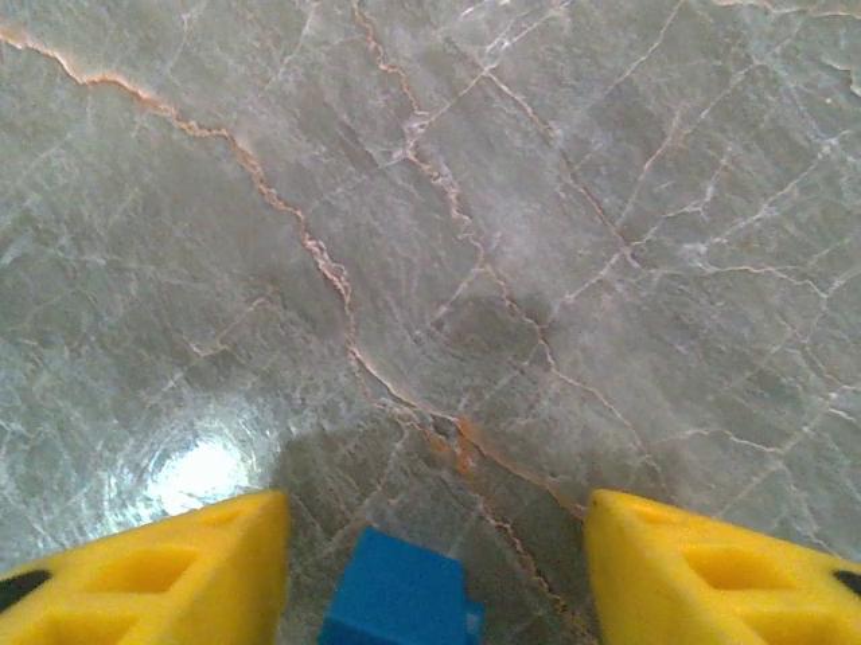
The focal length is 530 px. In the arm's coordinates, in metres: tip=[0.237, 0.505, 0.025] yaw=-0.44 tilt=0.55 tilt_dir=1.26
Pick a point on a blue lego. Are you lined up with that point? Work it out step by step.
Blue lego: at (398, 597)
Spot straight below the gripper: (439, 509)
Gap right in the picture ≈ -0.005 m
Gap up in the picture ≈ -0.009 m
Picture right, in the arm's axes = (cos(yaw), sin(yaw)) = (cos(-0.44), sin(-0.44)) = (0.905, -0.426)
Picture up, in the arm's axes = (-sin(yaw), cos(yaw)) = (0.426, 0.905)
Move = gap right · picture right + gap up · picture up = -0.005 · (0.905, -0.426) + (-0.009) · (0.426, 0.905) = (-0.008, -0.006) m
Target = tip + move = (0.237, 0.505) + (-0.008, -0.006) = (0.229, 0.499) m
Length of the move = √((-0.008)² + (-0.006)²) = 0.010 m
Lined up (within 0.02 m)? 0.010 < 0.02, so yes
